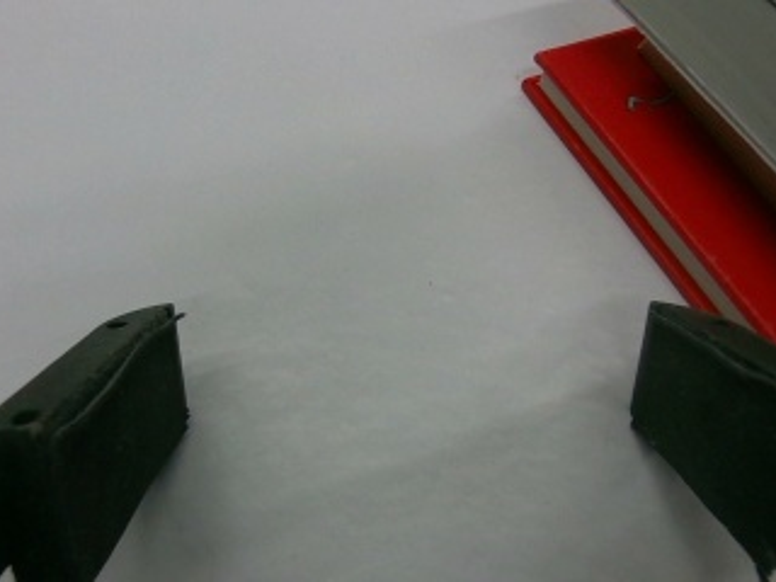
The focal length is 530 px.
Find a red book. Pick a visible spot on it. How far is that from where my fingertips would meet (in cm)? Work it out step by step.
Where the fingertips would meet: at (416, 321), depth ≈ 11.2 cm
Red book: at (706, 219), depth ≈ 10.7 cm
Forward = object depth - fingertip depth = 10.7 - 11.2 = -0.5 cm
Right of the fingertips ≈ 5.9 cm
Down from the fingertips ≈ -2.1 cm
Straight-line distance = √(forward² + right² + down²) = √((-0.5)² + 5.9² + (-2.1)²) = 6.3 cm
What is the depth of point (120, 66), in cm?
14.3
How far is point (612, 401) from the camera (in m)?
0.100
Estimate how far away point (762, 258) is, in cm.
10.3
